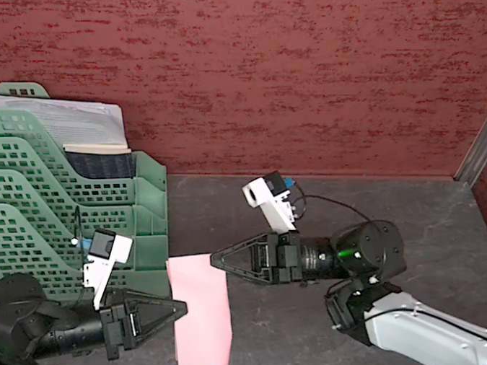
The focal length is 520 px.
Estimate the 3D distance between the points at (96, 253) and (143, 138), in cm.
61.6
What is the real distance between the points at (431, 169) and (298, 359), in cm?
62.3
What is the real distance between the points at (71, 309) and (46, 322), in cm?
4.6
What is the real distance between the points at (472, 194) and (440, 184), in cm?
7.9
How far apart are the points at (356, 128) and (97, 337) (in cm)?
82.0
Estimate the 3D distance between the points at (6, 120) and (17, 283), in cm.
52.2
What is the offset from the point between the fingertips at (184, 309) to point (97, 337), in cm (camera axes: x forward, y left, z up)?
-5.4, 9.7, -2.3
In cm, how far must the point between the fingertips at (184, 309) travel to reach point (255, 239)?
12.5
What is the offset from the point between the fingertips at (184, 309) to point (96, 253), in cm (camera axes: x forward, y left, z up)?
-3.5, 10.2, 7.1
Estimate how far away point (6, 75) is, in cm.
105.5
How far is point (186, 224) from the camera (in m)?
1.149
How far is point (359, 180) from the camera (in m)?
1.243
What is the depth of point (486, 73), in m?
1.053
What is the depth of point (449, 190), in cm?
121.8
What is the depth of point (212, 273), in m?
0.660
